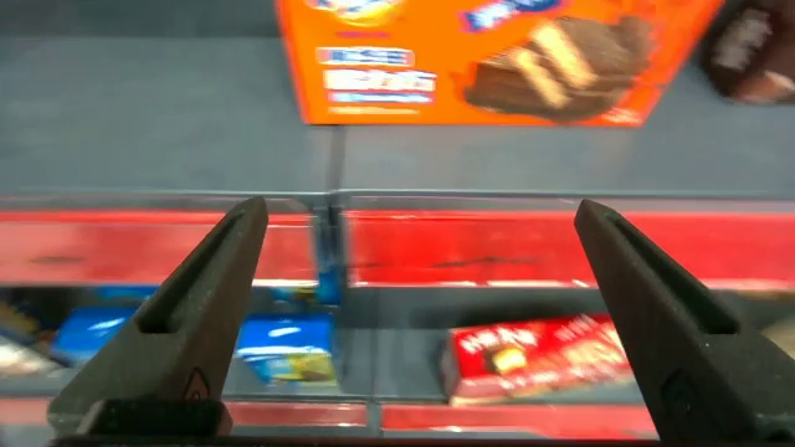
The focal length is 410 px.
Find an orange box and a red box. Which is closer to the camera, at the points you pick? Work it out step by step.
Orange box: at (531, 62), depth ≈ 18.7 cm
Red box: at (512, 360), depth ≈ 44.4 cm
Comparison: 18.7 < 44.4
Closer: orange box
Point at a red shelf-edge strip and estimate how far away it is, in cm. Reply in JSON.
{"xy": [550, 421], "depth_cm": 51.4}
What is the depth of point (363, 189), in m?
0.191
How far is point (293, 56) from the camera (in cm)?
18.7
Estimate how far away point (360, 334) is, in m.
0.568
